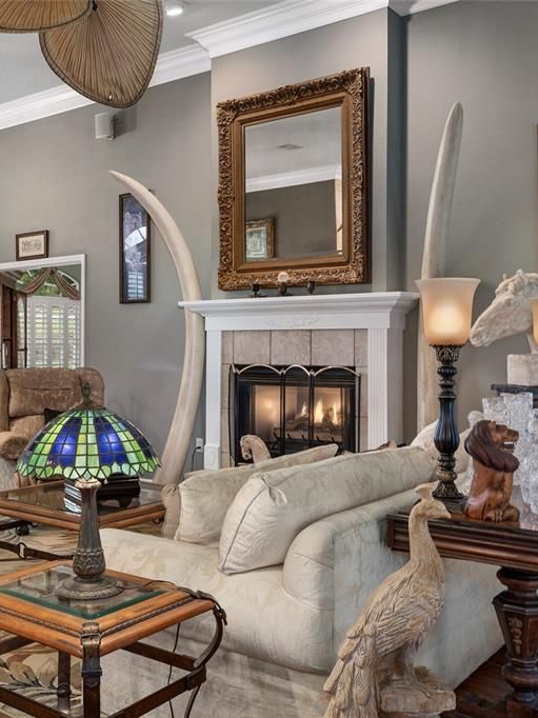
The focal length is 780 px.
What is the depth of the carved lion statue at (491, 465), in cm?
210.2
